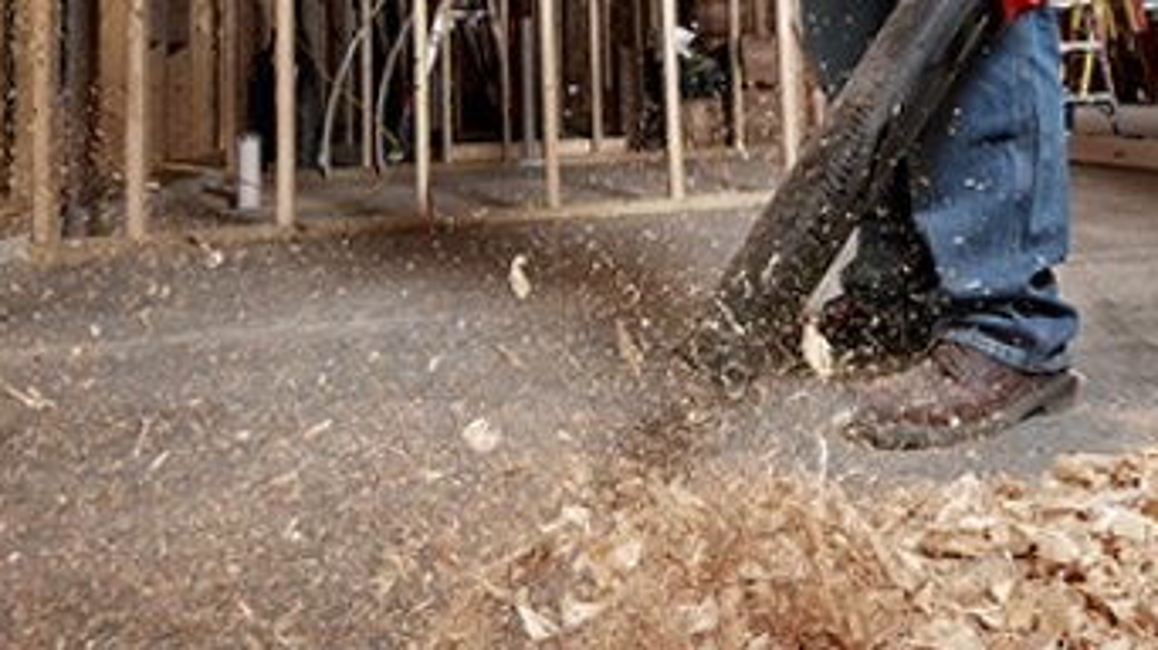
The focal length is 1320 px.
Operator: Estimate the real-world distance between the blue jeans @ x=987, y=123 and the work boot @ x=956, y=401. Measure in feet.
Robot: Roughly 1.1 feet.
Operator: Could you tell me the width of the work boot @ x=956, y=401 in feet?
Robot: Roughly 0.4 feet.
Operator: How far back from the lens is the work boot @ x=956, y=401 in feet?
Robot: Roughly 5.2 feet.
